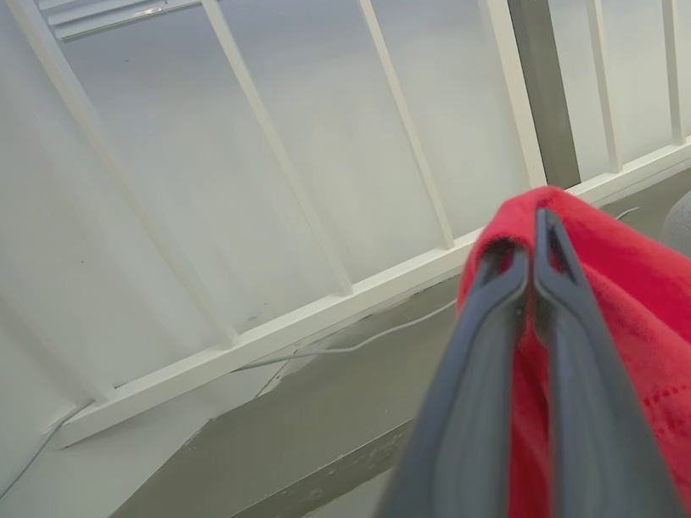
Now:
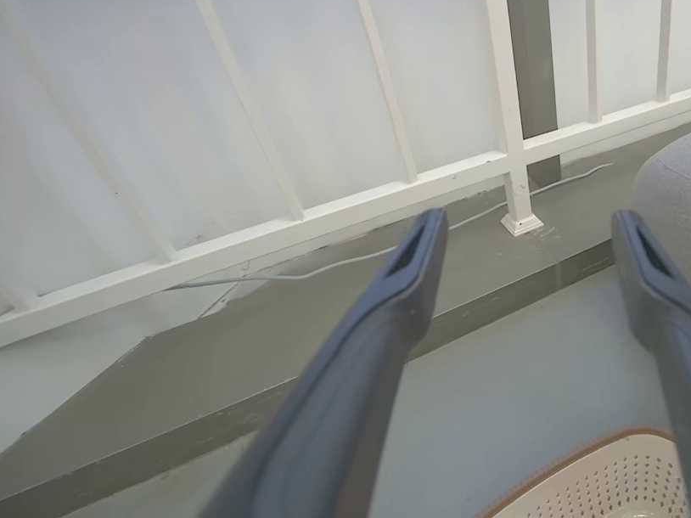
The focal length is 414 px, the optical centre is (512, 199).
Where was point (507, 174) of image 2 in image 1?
hidden
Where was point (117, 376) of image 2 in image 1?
[186, 460]
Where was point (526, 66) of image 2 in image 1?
[545, 126]
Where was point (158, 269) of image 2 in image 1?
[223, 353]
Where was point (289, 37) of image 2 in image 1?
[328, 127]
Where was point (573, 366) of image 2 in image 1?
hidden
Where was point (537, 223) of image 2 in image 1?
hidden
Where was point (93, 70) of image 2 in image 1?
[159, 174]
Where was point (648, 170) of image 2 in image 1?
[675, 216]
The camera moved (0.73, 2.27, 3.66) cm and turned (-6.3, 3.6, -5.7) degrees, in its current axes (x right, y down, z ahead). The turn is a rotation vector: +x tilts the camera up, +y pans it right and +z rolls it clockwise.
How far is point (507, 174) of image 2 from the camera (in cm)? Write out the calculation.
Same point in image 1: hidden, so can't triangulate
Depth ≈ 81.9 cm
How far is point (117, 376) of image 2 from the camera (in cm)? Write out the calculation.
Same point in image 1: (186, 460)
Lens distortion: too large to triangulate
Depth ≈ 66.6 cm
